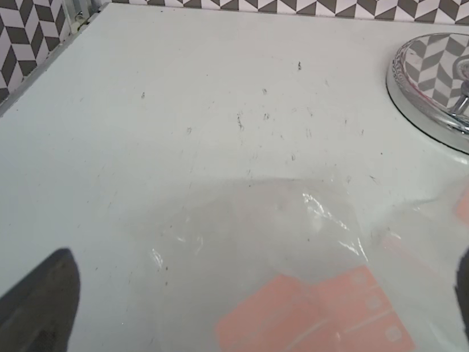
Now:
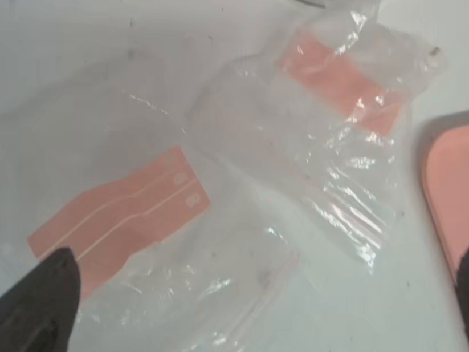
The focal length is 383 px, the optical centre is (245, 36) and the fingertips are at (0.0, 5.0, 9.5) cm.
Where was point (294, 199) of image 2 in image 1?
out of view
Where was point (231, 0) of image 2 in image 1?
[388, 146]
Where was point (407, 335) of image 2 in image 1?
out of view
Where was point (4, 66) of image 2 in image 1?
[175, 182]
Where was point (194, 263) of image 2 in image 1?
out of view
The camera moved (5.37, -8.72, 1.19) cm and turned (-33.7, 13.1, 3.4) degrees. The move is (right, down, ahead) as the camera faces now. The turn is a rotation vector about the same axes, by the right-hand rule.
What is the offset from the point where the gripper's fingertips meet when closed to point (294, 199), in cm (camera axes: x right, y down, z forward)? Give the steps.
Same point in image 1: out of view, so can't triangulate
Estimated depth ≈ 25.0 cm
Right of the camera ≈ 3.1 cm
Down from the camera ≈ 9.9 cm
From the fingertips = (right, down, depth) − fingertips = (3.1, 9.9, 25.0) − (0.0, 5.0, 9.5) = (3.1, 4.9, 15.5) cm
Between the fingers? no
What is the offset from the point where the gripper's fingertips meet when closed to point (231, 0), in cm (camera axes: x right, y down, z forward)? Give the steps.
Same point in image 1: (388, 146)
Lens distortion: small, but non-square pixels can throw off triangulation
Estimated depth ≈ 31.2 cm
Right of the camera = (x − centre x) × depth ÷ focal length = (231 − 245) × 31.2 ÷ 383 = -1.1 cm
Down from the camera = (y − centre y) × depth ÷ focal length = (0 − 36) × 31.2 ÷ 383 = -2.9 cm
From the fingertips = (right, down, depth) − fingertips = (-1.1, -2.9, 31.2) − (0.0, 5.0, 9.5) = (-1.1, -7.9, 21.7) cm
Between the fingers? no
